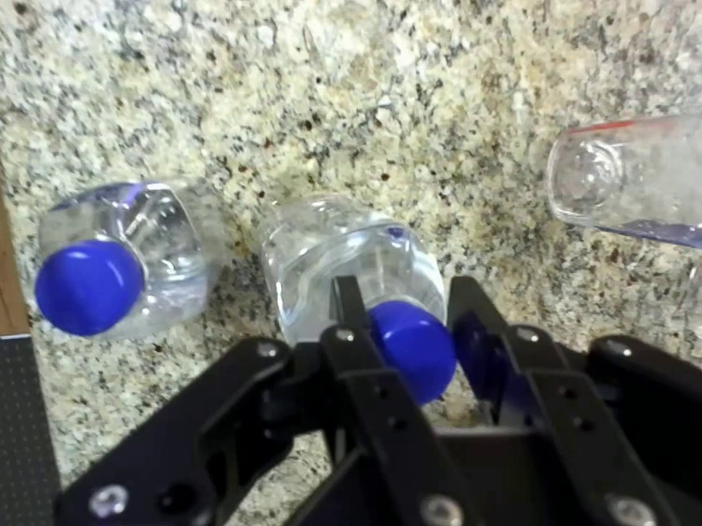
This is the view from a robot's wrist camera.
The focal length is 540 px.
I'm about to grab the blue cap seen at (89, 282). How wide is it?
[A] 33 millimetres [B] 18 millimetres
A

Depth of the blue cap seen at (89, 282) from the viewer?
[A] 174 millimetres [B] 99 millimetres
A

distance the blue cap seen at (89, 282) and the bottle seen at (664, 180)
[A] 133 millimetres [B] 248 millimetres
B

